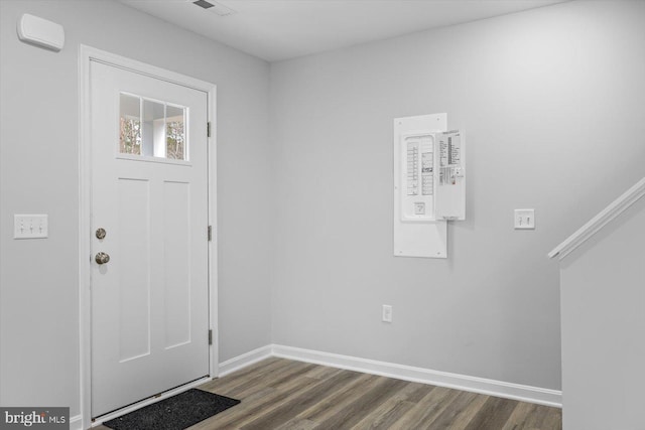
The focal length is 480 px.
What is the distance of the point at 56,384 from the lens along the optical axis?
8.55 feet

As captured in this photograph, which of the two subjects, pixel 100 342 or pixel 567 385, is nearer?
pixel 567 385

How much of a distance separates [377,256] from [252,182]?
3.96ft

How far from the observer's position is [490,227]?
3248 millimetres

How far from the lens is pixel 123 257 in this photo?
298 cm

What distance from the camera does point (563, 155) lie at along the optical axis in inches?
119

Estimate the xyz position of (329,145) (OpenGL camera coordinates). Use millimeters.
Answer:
(53, 565, -3934)

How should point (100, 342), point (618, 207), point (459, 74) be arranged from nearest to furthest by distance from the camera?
1. point (618, 207)
2. point (100, 342)
3. point (459, 74)

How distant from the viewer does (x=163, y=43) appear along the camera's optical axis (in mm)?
3266

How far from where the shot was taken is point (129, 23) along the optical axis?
9.95ft

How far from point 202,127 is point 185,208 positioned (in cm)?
62

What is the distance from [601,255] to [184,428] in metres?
2.34

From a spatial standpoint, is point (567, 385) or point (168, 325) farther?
point (168, 325)

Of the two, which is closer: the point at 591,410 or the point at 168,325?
the point at 591,410

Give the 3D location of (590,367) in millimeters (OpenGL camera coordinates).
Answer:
(1206, -686, -2182)

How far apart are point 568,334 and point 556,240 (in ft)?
3.18

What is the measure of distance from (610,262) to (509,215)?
1.07 meters

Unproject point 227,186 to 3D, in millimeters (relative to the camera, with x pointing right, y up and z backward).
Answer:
(-742, 220, -3773)

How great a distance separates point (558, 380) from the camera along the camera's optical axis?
3.03m

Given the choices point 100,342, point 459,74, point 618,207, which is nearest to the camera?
point 618,207

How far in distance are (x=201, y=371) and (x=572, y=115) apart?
304 centimetres

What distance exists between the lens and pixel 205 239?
3551mm

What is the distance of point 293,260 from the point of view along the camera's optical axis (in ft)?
13.5
